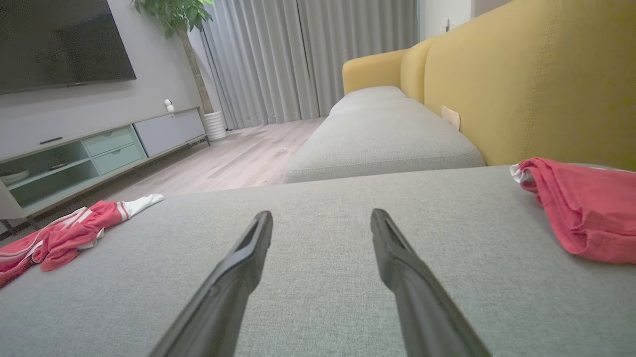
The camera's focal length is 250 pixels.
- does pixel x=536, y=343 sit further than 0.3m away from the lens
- No.
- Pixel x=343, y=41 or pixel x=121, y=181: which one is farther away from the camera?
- Pixel x=343, y=41.
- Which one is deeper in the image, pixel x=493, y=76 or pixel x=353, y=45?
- Pixel x=353, y=45.
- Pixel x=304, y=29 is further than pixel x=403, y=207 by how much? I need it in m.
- 3.04m.
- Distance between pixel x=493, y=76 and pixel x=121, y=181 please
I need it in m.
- 2.92m.
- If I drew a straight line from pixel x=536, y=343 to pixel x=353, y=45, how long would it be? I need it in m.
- 3.92m.
